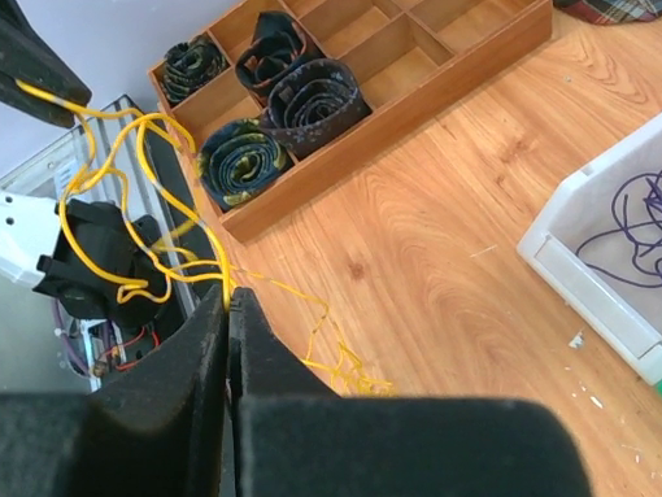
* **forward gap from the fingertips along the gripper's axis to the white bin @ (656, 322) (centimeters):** 11.0
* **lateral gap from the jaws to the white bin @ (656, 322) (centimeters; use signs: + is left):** -27.3
